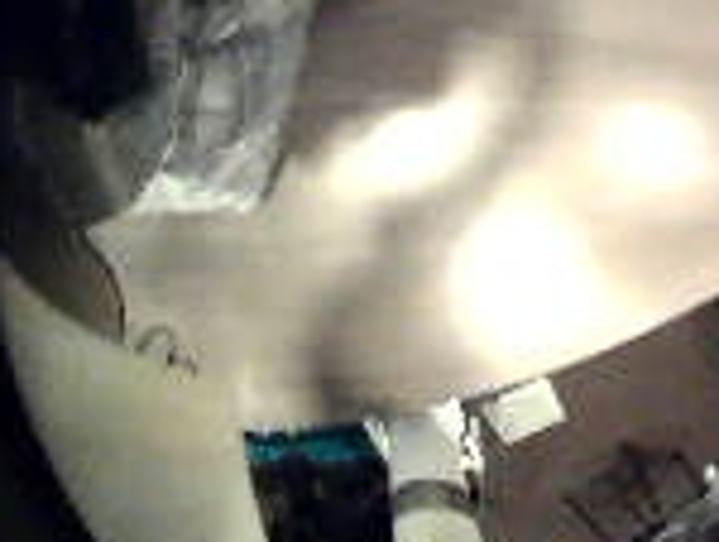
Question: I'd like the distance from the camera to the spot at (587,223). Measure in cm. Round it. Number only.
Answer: 30

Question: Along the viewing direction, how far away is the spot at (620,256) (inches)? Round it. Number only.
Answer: 12

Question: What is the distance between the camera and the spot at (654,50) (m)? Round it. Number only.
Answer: 0.21

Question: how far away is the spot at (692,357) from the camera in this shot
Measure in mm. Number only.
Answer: 1225

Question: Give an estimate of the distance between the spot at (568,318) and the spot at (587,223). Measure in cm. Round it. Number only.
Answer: 11

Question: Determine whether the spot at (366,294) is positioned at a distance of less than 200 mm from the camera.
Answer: no

